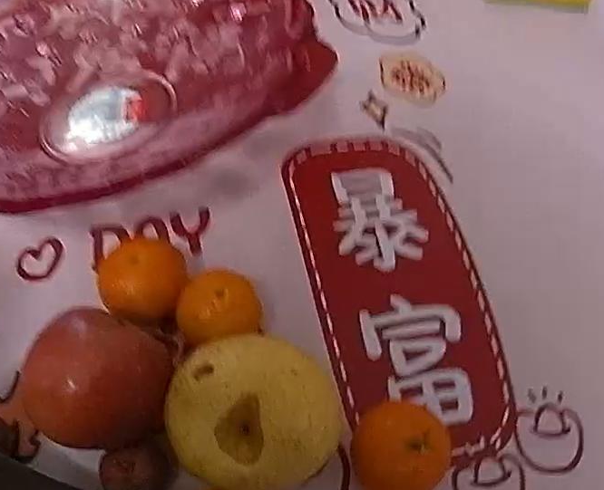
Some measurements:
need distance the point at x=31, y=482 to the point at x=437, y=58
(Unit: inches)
Best guess: 15.8 in.
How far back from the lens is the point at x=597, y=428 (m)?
Looks like 0.258 m.
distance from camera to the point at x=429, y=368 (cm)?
Roughly 27.2 cm from the viewpoint.
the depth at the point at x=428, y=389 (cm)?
The depth is 26.5 cm.
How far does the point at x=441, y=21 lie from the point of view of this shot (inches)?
The camera is 17.8 in from the point at x=441, y=21.
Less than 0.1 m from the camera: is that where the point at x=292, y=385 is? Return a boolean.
False
